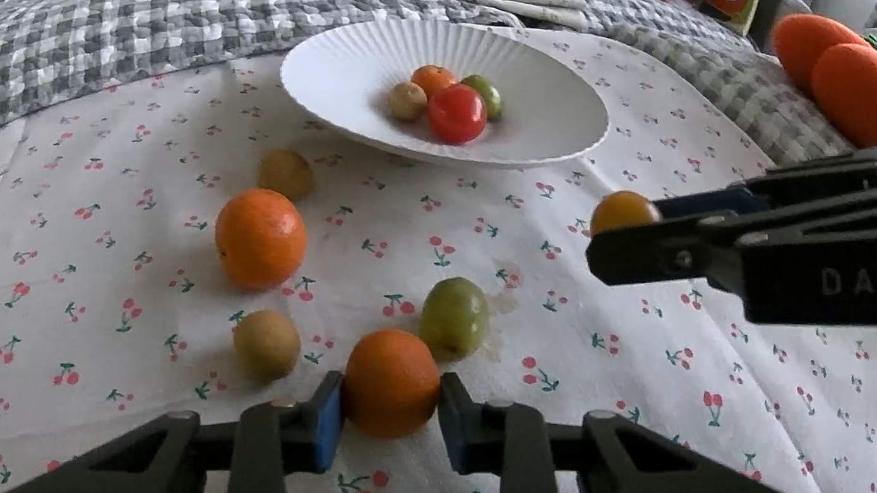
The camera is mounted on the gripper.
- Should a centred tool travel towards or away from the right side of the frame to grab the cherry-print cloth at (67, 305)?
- Away from
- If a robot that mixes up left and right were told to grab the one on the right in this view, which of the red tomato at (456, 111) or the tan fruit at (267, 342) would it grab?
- The tan fruit
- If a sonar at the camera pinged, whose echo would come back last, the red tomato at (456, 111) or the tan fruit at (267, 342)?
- The red tomato
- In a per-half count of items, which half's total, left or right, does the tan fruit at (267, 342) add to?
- Left
